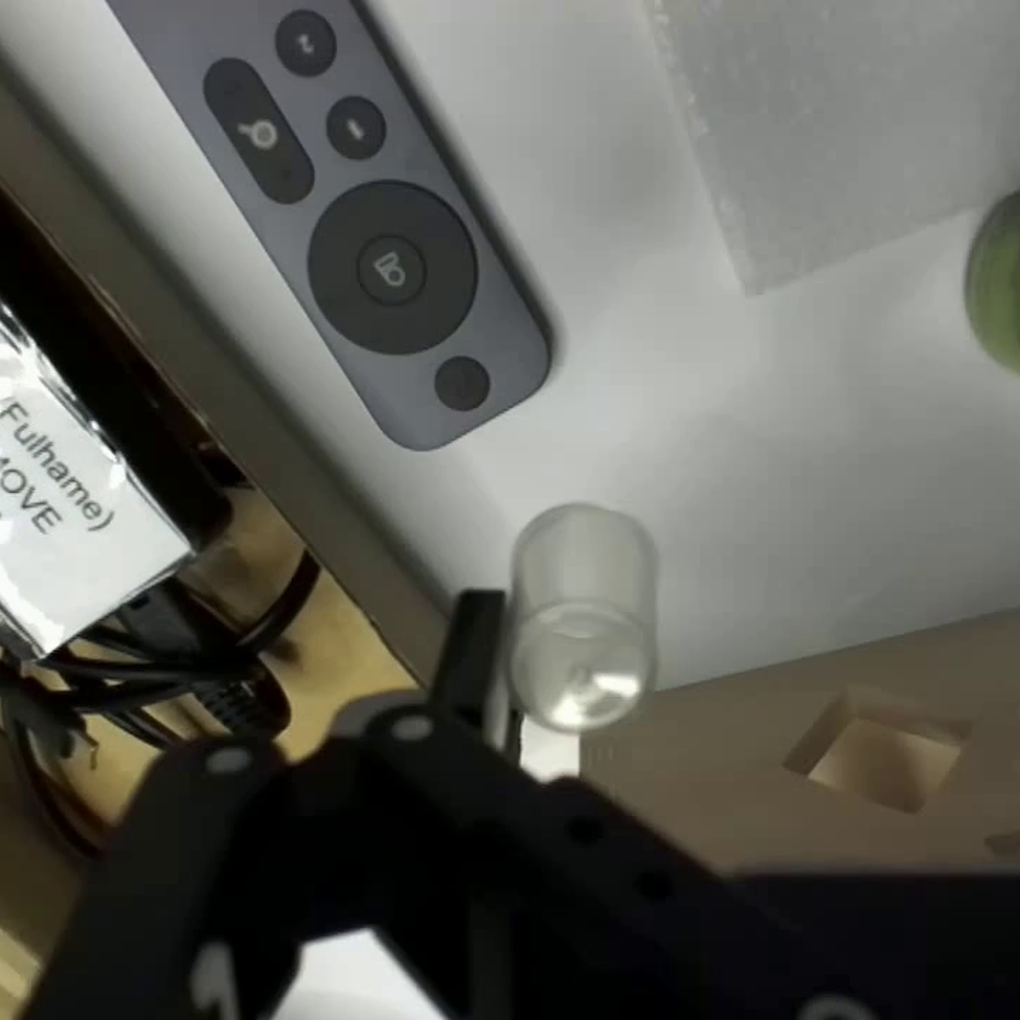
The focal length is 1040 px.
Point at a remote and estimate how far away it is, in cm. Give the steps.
Location: (276, 72)
Opposite edges: (258, 237), (431, 126)
Apparent size = √((431 − 258)² + (237 − 126)²) = 206 px
True size ≈ 4.7 cm
Distance from the camera = focal length × true size ÷ apparent size = 1040 × 4.7 ÷ 206 = 23.7 cm
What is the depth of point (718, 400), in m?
0.25
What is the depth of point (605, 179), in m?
0.24
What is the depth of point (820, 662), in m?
0.27
